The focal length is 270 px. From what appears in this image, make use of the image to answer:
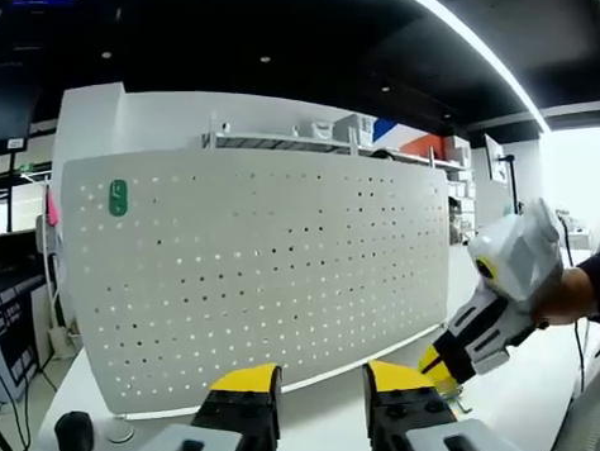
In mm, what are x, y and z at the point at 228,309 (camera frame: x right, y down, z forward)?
(-97, 111, 338)

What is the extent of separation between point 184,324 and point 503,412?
450 mm

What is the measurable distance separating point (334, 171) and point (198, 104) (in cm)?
288.1

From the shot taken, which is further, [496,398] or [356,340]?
[356,340]

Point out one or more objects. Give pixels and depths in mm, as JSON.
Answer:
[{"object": "white table", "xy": [329, 423], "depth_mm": 286}, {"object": "green sticker", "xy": [117, 196], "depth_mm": 276}, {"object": "white perforated mounting plate", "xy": [266, 271], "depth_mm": 362}]

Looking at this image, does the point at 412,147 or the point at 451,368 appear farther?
the point at 412,147

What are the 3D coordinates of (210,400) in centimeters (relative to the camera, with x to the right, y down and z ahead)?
(-3.2, 5.9, 7.3)

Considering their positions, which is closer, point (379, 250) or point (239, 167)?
point (239, 167)

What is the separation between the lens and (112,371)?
259mm

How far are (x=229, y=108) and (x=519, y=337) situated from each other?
320.8cm

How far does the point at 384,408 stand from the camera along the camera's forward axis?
68 mm

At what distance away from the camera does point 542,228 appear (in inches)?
5.04

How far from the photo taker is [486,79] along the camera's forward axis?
2.720m

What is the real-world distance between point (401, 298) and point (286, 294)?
9.57 inches

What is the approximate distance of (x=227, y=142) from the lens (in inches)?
94.64

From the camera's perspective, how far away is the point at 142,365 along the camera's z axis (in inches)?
11.03

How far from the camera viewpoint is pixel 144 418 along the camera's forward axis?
0.883 feet

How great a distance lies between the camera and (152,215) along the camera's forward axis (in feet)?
0.974
